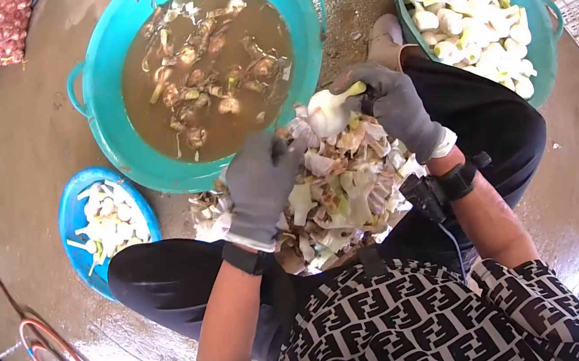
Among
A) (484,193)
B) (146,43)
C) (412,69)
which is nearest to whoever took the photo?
(484,193)

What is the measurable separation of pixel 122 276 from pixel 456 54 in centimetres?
71.6

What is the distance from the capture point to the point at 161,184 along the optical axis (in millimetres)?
506

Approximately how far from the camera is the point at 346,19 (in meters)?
0.61

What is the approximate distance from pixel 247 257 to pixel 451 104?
1.181 ft

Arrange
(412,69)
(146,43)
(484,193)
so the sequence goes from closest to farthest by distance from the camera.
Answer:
(484,193)
(412,69)
(146,43)

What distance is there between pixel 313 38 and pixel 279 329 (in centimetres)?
48.6

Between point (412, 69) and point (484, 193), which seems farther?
point (412, 69)

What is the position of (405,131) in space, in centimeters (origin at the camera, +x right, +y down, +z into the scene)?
(12.1, -5.0, 26.4)

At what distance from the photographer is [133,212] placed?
2.125 ft

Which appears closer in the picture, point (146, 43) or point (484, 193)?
point (484, 193)

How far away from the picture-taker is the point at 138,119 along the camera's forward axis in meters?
0.58

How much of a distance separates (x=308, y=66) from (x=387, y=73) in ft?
0.79

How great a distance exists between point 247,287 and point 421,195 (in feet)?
0.75

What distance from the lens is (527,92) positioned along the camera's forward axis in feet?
1.49

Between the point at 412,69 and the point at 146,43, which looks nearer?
the point at 412,69

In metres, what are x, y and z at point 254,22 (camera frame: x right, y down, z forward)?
(-0.079, -0.356, 0.543)

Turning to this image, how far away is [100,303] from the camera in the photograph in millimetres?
775

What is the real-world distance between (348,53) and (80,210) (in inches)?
34.53

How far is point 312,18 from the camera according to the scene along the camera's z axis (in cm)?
43.8

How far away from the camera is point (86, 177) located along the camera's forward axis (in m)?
0.58

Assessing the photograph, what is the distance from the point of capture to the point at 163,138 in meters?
0.57

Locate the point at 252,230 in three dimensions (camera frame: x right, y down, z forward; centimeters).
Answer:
(-4.1, 5.6, 30.1)
